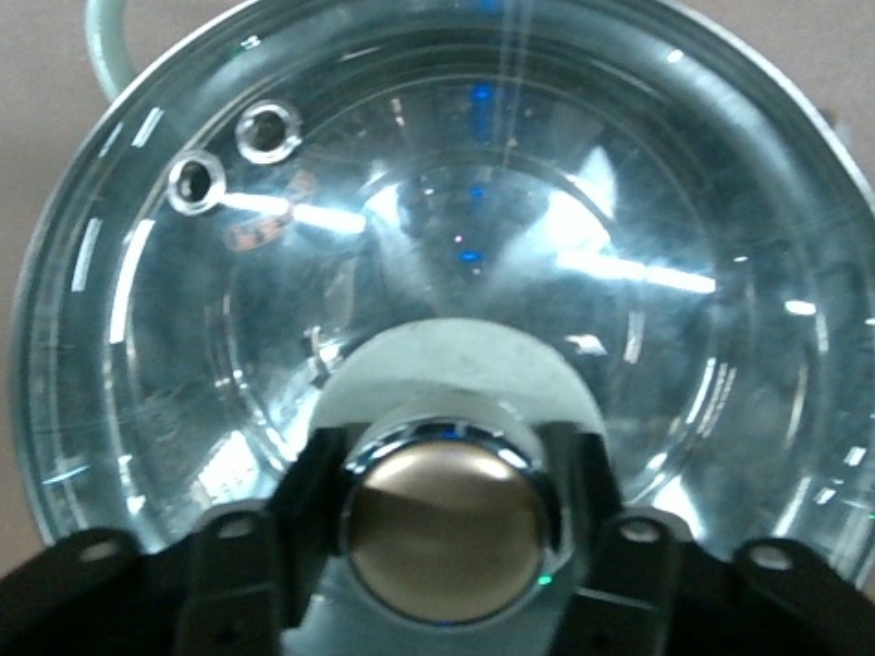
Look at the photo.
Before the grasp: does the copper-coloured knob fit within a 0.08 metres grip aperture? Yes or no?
Yes
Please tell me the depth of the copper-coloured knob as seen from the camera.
~0.133 metres
